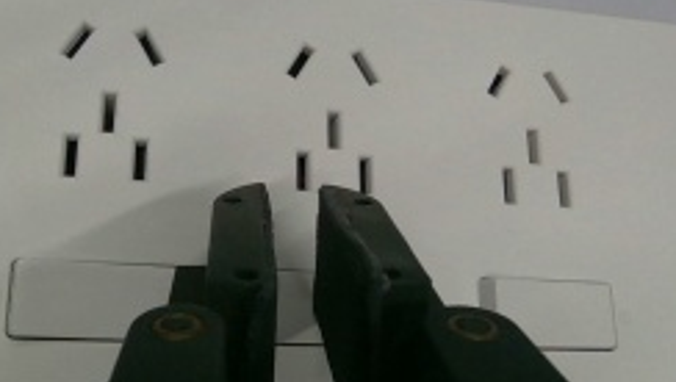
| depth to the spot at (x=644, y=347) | 12.9 centimetres |
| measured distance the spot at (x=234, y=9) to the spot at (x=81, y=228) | 5.4 centimetres |
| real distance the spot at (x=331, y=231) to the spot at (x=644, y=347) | 7.8 centimetres |
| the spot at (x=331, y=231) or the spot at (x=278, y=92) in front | the spot at (x=331, y=231) |
